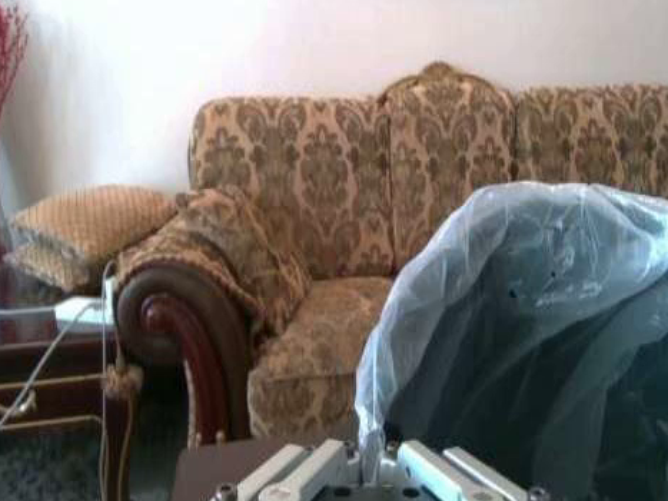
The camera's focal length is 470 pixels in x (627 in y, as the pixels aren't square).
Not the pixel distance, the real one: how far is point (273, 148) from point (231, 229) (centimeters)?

about 50.0 cm

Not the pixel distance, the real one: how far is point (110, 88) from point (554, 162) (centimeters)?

about 188.0 cm

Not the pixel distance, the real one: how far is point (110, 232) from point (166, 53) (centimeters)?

about 73.8 cm

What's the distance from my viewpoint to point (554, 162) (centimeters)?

about 192.7 cm

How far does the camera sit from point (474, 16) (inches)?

about 85.1 in

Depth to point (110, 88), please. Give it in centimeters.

about 199.7 cm

